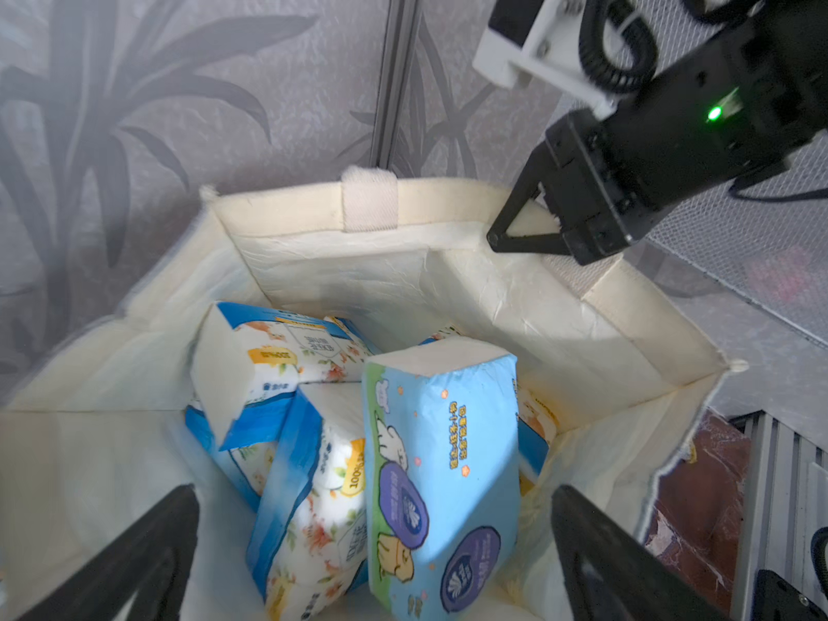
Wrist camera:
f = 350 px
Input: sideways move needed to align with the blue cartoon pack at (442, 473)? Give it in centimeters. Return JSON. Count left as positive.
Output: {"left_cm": -3.3}
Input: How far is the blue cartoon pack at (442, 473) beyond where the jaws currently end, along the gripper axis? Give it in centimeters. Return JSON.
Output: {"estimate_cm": 6.1}
